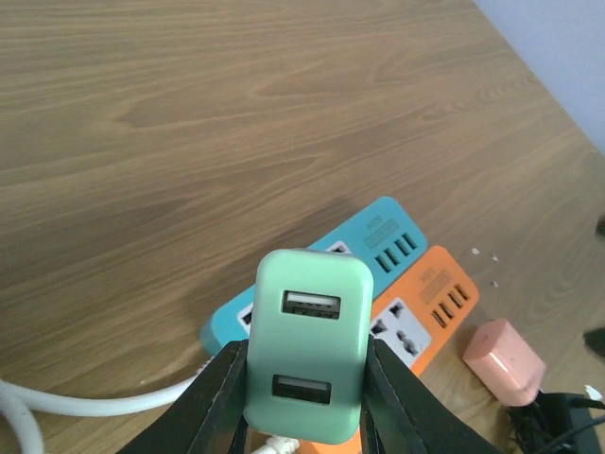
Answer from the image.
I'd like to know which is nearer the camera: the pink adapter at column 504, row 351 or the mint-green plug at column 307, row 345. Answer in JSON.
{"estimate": "mint-green plug"}

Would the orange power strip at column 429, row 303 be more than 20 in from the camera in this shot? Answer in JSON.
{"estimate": false}

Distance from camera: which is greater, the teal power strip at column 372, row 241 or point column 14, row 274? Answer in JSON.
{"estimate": "teal power strip at column 372, row 241"}

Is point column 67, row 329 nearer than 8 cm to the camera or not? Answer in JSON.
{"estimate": false}

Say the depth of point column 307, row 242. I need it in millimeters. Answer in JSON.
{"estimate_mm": 259}

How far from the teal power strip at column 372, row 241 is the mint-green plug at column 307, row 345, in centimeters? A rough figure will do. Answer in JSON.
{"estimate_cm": 17}

